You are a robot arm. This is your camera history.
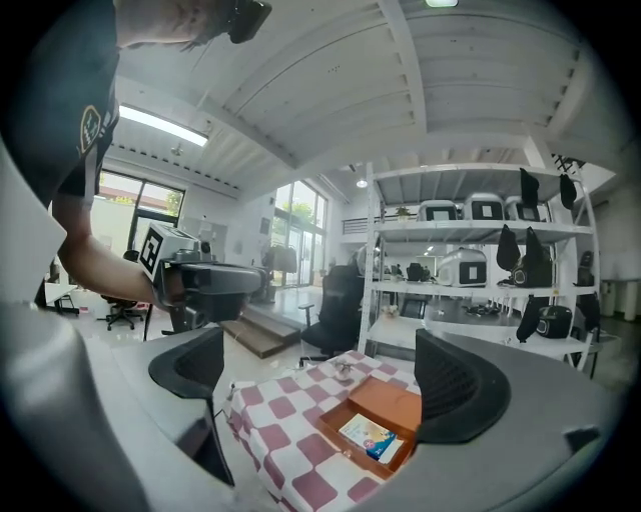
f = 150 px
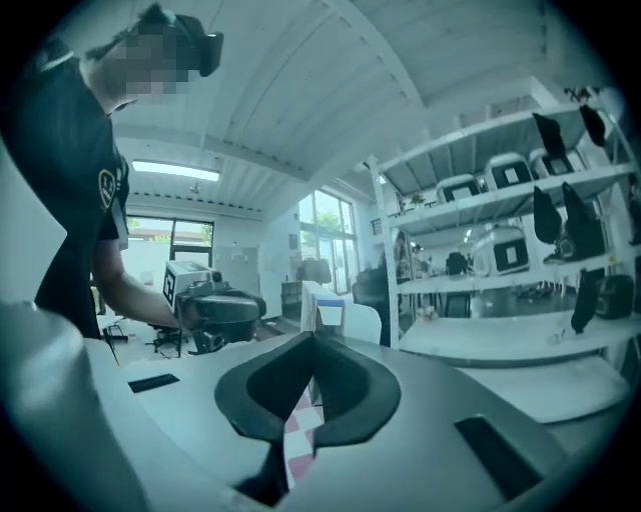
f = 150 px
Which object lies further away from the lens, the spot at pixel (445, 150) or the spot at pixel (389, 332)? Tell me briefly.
My answer is the spot at pixel (389, 332).

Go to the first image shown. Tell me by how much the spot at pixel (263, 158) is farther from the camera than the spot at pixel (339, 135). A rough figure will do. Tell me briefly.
Roughly 53 centimetres.

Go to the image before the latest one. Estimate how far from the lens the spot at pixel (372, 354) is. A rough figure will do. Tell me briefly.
147 centimetres.

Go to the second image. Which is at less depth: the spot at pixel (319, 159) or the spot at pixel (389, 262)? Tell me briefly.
The spot at pixel (389, 262) is closer.

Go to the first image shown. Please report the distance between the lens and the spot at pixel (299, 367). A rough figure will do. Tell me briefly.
Its depth is about 150 centimetres.

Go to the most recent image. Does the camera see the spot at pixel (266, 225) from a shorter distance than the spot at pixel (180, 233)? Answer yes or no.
no

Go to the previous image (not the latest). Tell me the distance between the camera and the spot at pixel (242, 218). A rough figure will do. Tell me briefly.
Close to 361 centimetres.

